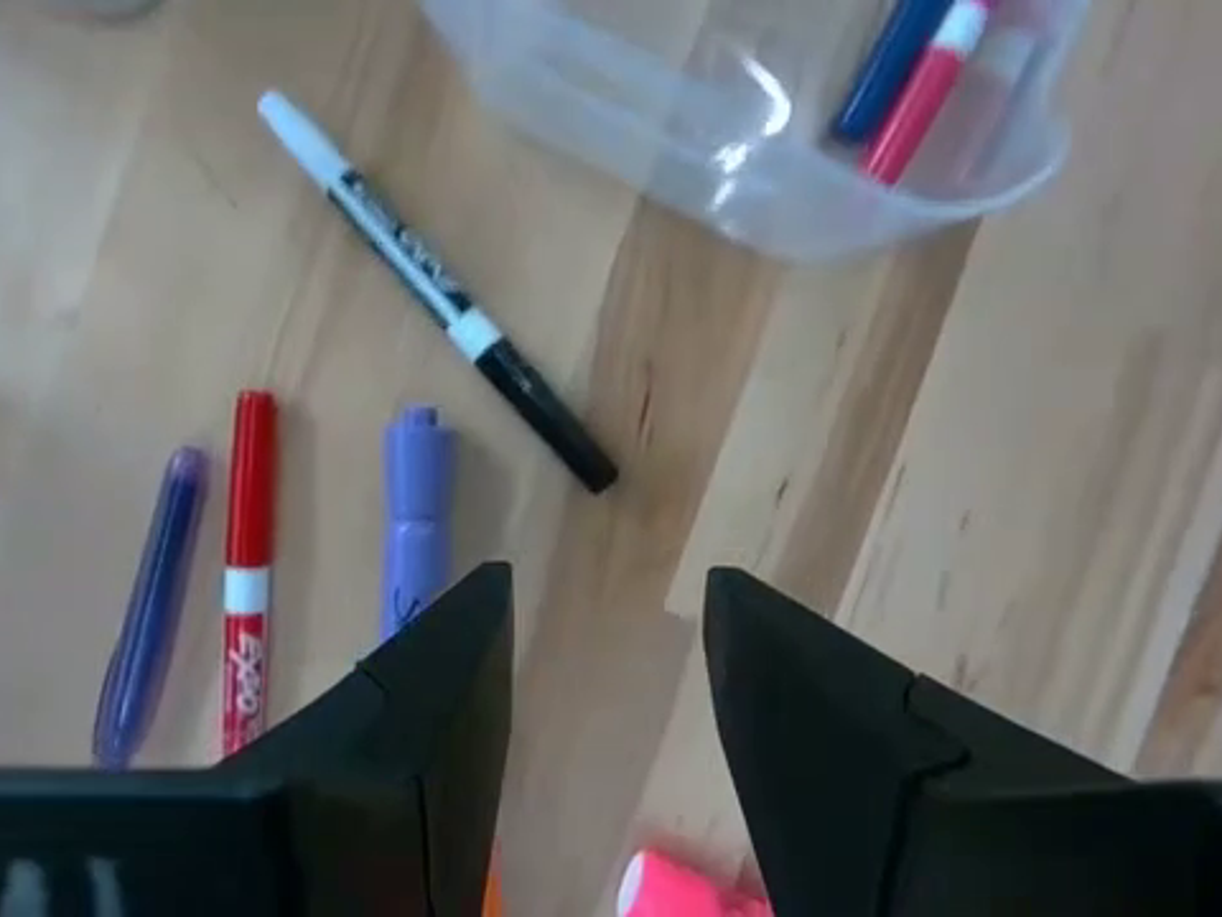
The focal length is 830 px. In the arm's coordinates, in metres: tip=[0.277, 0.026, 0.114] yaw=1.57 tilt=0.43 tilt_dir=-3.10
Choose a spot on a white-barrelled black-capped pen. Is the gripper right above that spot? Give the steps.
White-barrelled black-capped pen: at (439, 286)
Spot straight below the gripper: (598, 572)
Error right in the image ≈ -0.041 m
Error up in the image ≈ 0.074 m
Image right, in the arm's axes = (cos(yaw), sin(yaw)) = (cos(1.57), sin(1.57)) = (0.001, 1.000)
Image up, in the arm's axes = (-sin(yaw), cos(yaw)) = (-1.000, 0.001)
Move = error right * image right + error up * image up = -0.041 * (0.001, 1.000) + 0.074 * (-1.000, 0.001) = (-0.074, -0.041) m
Goal = tip + move = (0.277, 0.026) + (-0.074, -0.041) = (0.203, -0.015) m
Distance to move = sqrt((-0.074)^2 + (-0.041)^2) = 0.085 m
Lined up (within 0.02 m)? 0.085 >= 0.02, so no
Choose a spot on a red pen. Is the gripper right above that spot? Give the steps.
Red pen: at (248, 574)
Spot straight below the gripper: (598, 572)
Error right in the image ≈ -0.092 m
Error up in the image ≈ 0.001 m
Image right, in the arm's axes = (cos(yaw), sin(yaw)) = (cos(1.57), sin(1.57)) = (0.001, 1.000)
Image up, in the arm's axes = (-sin(yaw), cos(yaw)) = (-1.000, 0.001)
Move = error right * image right + error up * image up = -0.092 * (0.001, 1.000) + 0.001 * (-1.000, 0.001) = (-0.001, -0.092) m
Goal = tip + move = (0.277, 0.026) + (-0.001, -0.092) = (0.276, -0.066) m
Distance to move = sqrt((-0.001)^2 + (-0.092)^2) = 0.092 m
Lined up (within 0.02 m)? 0.092 >= 0.02, so no
